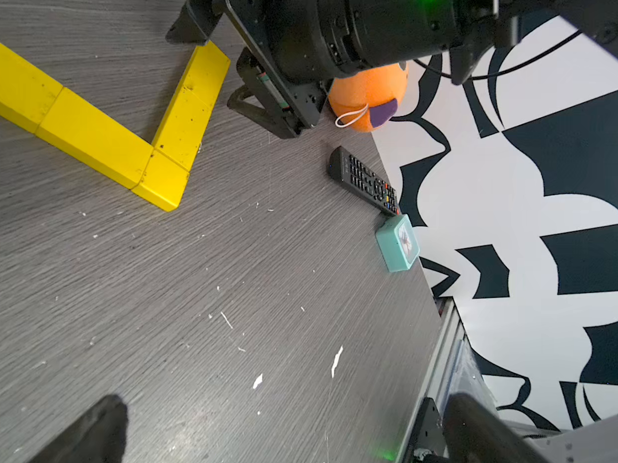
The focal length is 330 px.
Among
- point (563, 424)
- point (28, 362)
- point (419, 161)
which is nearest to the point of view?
point (28, 362)

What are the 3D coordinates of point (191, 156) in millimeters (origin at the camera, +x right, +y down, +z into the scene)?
(-91, -54, 248)

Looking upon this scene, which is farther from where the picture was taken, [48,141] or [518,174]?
[518,174]

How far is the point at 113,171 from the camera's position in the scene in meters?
0.202

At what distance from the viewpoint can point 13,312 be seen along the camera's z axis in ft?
0.526

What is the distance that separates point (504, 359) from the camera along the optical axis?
659mm

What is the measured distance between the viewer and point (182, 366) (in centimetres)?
22.7

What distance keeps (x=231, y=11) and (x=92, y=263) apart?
0.158m

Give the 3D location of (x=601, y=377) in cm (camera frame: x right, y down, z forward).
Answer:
(46.9, 22.2, 58.8)

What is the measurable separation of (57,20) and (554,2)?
269 millimetres

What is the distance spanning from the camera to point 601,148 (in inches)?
18.43

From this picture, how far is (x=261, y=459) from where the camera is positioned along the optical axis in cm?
26.6

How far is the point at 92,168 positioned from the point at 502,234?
58.2cm

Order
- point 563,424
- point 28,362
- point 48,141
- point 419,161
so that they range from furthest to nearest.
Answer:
point 563,424 > point 419,161 > point 48,141 > point 28,362

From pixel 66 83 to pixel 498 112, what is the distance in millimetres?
529

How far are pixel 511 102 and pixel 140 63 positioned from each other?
483 mm

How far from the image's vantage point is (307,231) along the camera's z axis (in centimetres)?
36.8

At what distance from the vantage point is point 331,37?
6.53 inches

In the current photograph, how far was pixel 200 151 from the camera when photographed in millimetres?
275

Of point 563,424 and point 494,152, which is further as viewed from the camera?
point 563,424

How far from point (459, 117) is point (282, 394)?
45.6 centimetres

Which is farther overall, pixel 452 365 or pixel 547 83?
pixel 452 365

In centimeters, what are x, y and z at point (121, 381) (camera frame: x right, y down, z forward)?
(-11.5, 8.6, 19.6)
